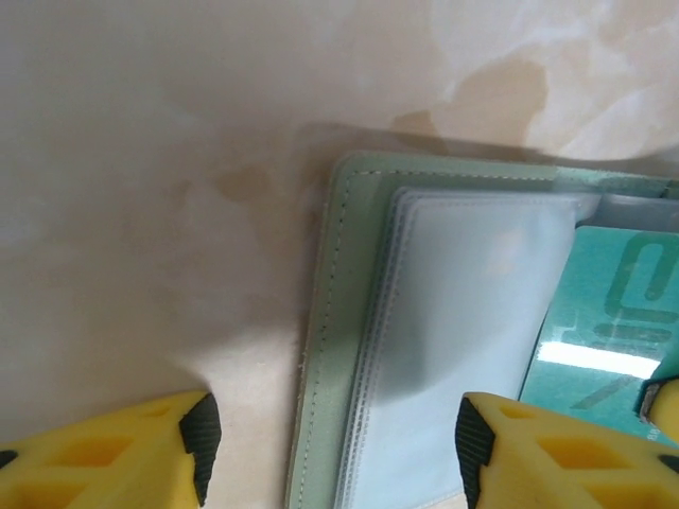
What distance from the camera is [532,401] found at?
0.12 metres

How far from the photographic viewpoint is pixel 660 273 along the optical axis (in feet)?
0.35

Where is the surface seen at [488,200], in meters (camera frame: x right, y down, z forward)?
(0.033, -0.012, 0.089)

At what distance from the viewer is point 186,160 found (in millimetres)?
71

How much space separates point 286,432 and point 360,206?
6.0cm

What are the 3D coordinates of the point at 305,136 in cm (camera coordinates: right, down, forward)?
(-0.5, -2.2, 7.7)

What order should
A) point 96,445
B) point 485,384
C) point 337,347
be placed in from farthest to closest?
1. point 485,384
2. point 337,347
3. point 96,445

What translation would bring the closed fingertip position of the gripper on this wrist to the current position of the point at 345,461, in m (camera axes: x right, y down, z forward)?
(0.002, 0.017, 0.011)

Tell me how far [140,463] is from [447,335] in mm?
68

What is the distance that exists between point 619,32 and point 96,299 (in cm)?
12.5

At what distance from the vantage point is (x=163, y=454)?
6.8 centimetres

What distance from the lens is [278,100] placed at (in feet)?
0.24

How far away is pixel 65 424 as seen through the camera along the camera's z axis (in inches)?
3.19

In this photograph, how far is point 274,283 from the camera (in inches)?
3.40

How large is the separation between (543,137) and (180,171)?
0.08m

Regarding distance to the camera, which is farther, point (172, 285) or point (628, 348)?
point (628, 348)

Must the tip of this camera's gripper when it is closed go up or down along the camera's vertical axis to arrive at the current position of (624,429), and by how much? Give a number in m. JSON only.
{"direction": "down", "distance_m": 0.019}

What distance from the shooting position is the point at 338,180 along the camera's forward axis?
7.9 centimetres

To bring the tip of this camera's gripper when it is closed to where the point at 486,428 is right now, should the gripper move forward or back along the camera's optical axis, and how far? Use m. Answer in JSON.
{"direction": "back", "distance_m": 0.017}

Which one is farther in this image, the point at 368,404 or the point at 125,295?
the point at 368,404

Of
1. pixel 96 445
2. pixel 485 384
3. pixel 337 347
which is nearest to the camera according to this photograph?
pixel 96 445

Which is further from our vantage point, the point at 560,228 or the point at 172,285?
the point at 560,228

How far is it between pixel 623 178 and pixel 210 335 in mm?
111

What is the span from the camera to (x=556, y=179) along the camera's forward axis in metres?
0.10

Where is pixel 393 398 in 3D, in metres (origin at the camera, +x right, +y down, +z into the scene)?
(0.015, 0.034, 0.100)

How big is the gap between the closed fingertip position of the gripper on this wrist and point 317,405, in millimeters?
6

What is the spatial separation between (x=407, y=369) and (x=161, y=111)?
0.242 feet
